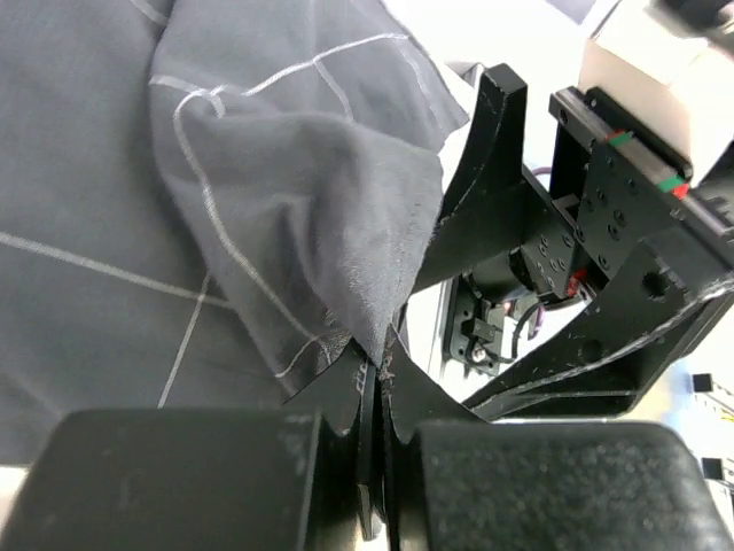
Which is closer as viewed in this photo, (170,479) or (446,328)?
(170,479)

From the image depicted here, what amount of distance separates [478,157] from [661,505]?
181mm

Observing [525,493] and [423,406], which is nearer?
[525,493]

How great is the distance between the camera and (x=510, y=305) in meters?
0.498

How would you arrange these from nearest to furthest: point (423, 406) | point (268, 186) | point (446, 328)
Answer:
point (423, 406) < point (268, 186) < point (446, 328)

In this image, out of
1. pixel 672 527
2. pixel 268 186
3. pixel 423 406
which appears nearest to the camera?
pixel 672 527

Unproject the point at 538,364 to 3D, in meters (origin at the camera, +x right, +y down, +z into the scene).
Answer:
(0.063, 0.033, 0.164)

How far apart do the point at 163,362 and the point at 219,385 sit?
2.6cm

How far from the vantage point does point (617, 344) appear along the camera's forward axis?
14.1cm

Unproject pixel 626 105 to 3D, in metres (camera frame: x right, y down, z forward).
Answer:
(0.084, -0.055, 0.141)

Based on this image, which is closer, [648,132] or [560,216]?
[648,132]

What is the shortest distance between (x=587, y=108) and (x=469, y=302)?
312mm

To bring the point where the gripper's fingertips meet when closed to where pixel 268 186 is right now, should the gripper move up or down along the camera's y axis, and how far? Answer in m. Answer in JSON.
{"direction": "up", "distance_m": 0.054}

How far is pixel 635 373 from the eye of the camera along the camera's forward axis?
0.550 feet

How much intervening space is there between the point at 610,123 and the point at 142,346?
20.1cm

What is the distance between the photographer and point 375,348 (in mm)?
113

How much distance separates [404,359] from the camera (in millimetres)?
108

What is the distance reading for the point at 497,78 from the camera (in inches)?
6.83

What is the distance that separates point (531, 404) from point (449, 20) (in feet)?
1.732

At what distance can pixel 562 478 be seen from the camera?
30mm

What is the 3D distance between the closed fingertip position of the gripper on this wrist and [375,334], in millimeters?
33

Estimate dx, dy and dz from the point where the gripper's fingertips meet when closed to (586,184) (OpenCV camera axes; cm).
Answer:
(7.8, -5.2, 1.1)

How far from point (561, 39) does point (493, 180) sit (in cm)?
48.3

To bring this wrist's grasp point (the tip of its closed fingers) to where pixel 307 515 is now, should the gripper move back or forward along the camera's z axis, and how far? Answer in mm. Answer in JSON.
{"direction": "back", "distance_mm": 116}

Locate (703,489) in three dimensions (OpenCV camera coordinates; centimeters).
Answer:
(2.3, 1.5, 3.0)

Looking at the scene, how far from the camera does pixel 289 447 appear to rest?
0.110ft

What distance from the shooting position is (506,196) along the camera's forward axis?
0.212 meters
